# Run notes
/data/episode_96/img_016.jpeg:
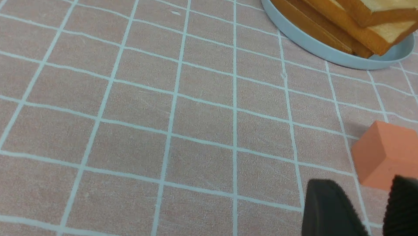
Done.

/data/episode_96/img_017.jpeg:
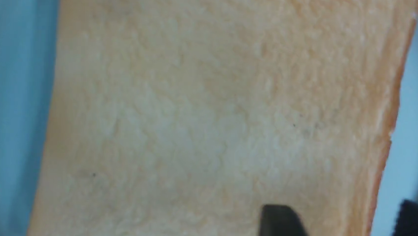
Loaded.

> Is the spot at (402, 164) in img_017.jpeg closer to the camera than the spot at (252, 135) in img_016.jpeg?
yes
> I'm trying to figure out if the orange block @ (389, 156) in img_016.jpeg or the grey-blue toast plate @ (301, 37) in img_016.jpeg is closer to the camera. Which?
the orange block
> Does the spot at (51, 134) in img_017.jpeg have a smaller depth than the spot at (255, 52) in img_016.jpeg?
yes
